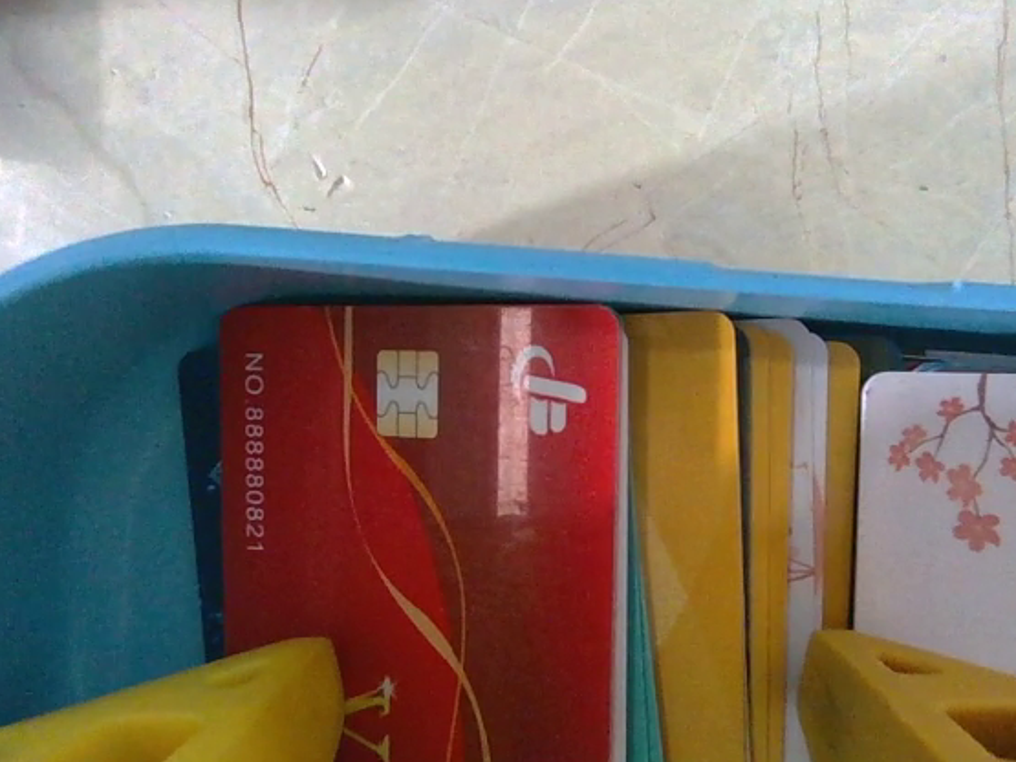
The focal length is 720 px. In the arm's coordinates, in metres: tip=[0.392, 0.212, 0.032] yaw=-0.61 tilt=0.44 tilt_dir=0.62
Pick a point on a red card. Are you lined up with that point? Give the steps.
Red card: at (421, 568)
Spot straight below the gripper: (570, 676)
Offset right in the picture ≈ -0.019 m
Offset up in the picture ≈ 0.016 m
Picture right, in the arm's axes = (cos(yaw), sin(yaw)) = (cos(-0.61), sin(-0.61)) = (0.820, -0.573)
Picture up, in the arm's axes = (-sin(yaw), cos(yaw)) = (0.573, 0.820)
Move = offset right · picture right + offset up · picture up = -0.019 · (0.820, -0.573) + 0.016 · (0.573, 0.820) = (-0.006, 0.024) m
Goal = tip + move = (0.392, 0.212) + (-0.006, 0.024) = (0.386, 0.236) m
Distance to move = √((-0.006)² + 0.024²) = 0.025 m
Lined up (within 0.02 m)? 0.025 ≥ 0.02, so no
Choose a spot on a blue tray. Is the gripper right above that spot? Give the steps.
Blue tray: at (531, 266)
Spot straight below the gripper: (570, 676)
Offset right in the picture ≈ -0.006 m
Offset up in the picture ≈ 0.049 m
Picture right, in the arm's axes = (cos(yaw), sin(yaw)) = (cos(-0.61), sin(-0.61)) = (0.820, -0.573)
Picture up, in the arm's axes = (-sin(yaw), cos(yaw)) = (0.573, 0.820)
Move = offset right · picture right + offset up · picture up = -0.006 · (0.820, -0.573) + 0.049 · (0.573, 0.820) = (0.023, 0.044) m
Goal = tip + move = (0.392, 0.212) + (0.023, 0.044) = (0.415, 0.256) m
Distance to move = √(0.023² + 0.044²) = 0.050 m
Lined up (within 0.02 m)? 0.050 ≥ 0.02, so no
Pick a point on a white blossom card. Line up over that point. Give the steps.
White blossom card: at (1007, 513)
Spot straight below the gripper: (570, 676)
Offset right in the picture ≈ 0.053 m
Offset up in the picture ≈ 0.021 m
Picture right, in the arm's axes = (cos(yaw), sin(yaw)) = (cos(-0.61), sin(-0.61)) = (0.820, -0.573)
Picture up, in the arm's axes = (-sin(yaw), cos(yaw)) = (0.573, 0.820)
Move = offset right · picture right + offset up · picture up = 0.053 · (0.820, -0.573) + 0.021 · (0.573, 0.820) = (0.055, -0.013) m
Goal = tip + move = (0.392, 0.212) + (0.055, -0.013) = (0.447, 0.199) m
Distance to move = √(0.055² + (-0.013)²) = 0.057 m
Already lined up (within 0.02 m)? 0.057 ≥ 0.02, so no
